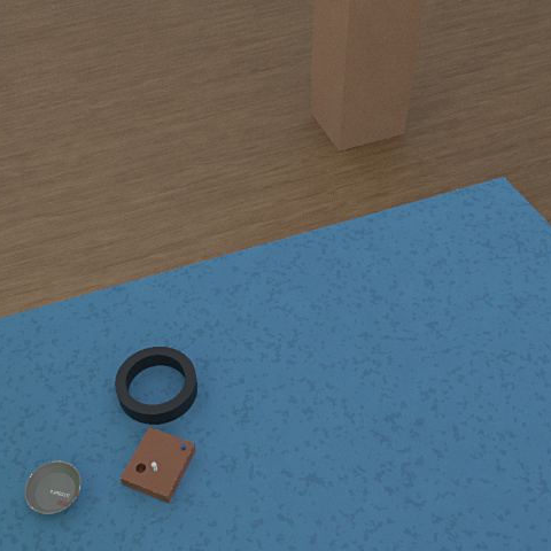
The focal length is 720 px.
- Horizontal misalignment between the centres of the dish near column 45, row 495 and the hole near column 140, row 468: 103 mm
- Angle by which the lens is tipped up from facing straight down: 43 degrees
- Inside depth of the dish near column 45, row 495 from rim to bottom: 11 mm
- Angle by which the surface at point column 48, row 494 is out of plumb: 90 degrees
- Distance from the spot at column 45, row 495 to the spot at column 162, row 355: 223 mm
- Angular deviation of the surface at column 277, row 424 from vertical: 90 degrees
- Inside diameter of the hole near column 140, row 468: 12 mm
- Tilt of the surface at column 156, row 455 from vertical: 90 degrees
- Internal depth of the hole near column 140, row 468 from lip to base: 12 mm
